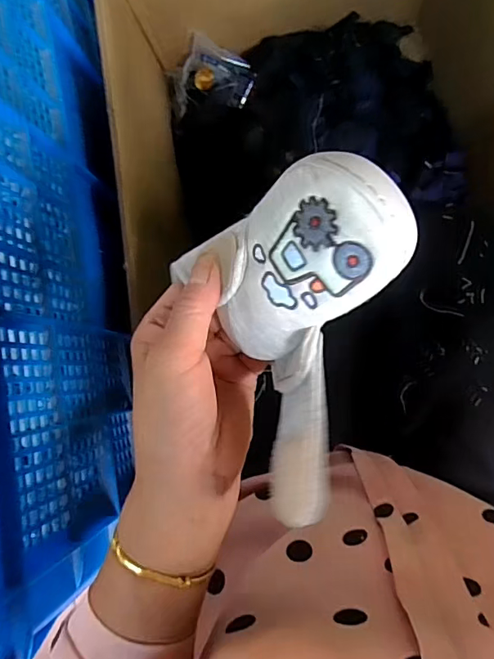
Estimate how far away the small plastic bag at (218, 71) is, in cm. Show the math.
Opposite edges: (176, 118), (250, 66)
Physical size ~ 15.1 cm
Size in the image = sqrt((250 - 176)**2 + (118 - 66)**2) = 90 px
Focal length ~ 480 px
Distance from the camera = focal length * physical size / size in the image = 480 * 15.1 / 90 = 80.5 cm
